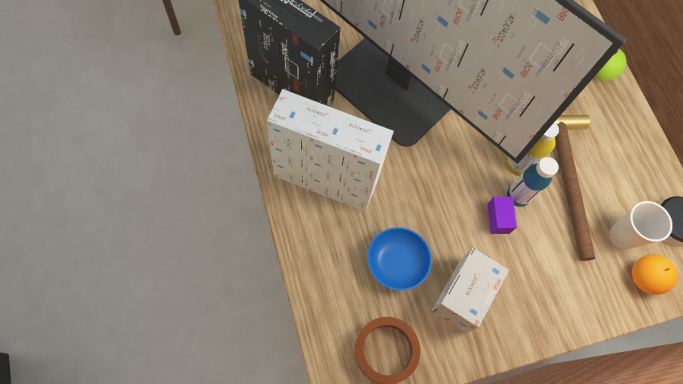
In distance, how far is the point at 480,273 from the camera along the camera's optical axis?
34.08 inches

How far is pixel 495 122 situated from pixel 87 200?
59.25 inches

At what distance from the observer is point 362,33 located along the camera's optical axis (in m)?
1.00

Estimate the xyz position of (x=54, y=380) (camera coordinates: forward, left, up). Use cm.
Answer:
(168.6, 87.0, -57.2)

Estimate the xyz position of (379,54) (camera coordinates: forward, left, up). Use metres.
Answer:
(1.073, -0.073, 0.265)

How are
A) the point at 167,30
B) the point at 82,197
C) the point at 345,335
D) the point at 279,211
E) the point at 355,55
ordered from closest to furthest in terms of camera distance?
the point at 345,335 → the point at 279,211 → the point at 355,55 → the point at 82,197 → the point at 167,30

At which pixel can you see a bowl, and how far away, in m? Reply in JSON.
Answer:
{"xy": [399, 258], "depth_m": 0.936}

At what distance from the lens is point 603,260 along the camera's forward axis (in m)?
0.96

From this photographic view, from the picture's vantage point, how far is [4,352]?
1706 mm

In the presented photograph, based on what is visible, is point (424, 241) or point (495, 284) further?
point (424, 241)

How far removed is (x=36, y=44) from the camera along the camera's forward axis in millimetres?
2101

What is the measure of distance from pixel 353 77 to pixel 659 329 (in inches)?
58.11

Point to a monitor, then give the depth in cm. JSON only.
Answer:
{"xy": [471, 64], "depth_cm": 83.7}

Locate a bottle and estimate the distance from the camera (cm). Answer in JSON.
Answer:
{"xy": [533, 181], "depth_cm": 89.7}

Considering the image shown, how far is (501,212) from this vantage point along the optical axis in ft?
3.09

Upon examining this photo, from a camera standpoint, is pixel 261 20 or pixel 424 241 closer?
pixel 261 20

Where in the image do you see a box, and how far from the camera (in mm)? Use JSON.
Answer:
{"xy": [291, 47], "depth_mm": 864}

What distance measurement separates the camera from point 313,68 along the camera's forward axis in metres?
0.87

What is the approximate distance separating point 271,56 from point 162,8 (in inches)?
58.10

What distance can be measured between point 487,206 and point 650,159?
0.33 meters

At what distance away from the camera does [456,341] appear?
0.90 metres
